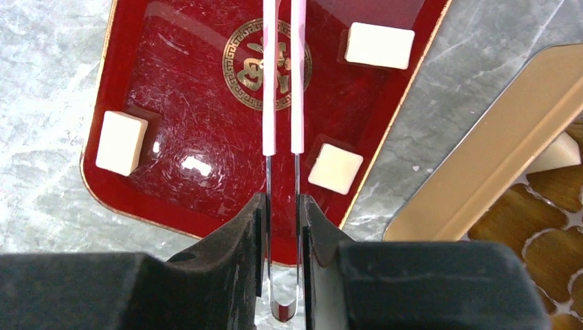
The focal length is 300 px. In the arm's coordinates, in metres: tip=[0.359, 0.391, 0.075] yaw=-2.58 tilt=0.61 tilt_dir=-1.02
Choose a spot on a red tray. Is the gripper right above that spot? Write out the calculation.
Red tray: pixel (181, 75)
Going straight down, the gripper lands at: (288, 169)
Error right in the picture ≈ -0.066 m
Error up in the picture ≈ 0.062 m
Picture right, in the arm's axes = (cos(yaw), sin(yaw)) = (cos(-2.58), sin(-2.58)) = (-0.846, -0.533)
Picture up, in the arm's axes = (-sin(yaw), cos(yaw)) = (0.533, -0.846)
Move = error right · picture right + error up · picture up = -0.066 · (-0.846, -0.533) + 0.062 · (0.533, -0.846) = (0.089, -0.017) m
Target = tip + move = (0.359, 0.391) + (0.089, -0.017) = (0.448, 0.374) m
Distance to move = √(0.089² + (-0.017)²) = 0.091 m
Lined up (within 0.02 m)? 0.091 ≥ 0.02, so no
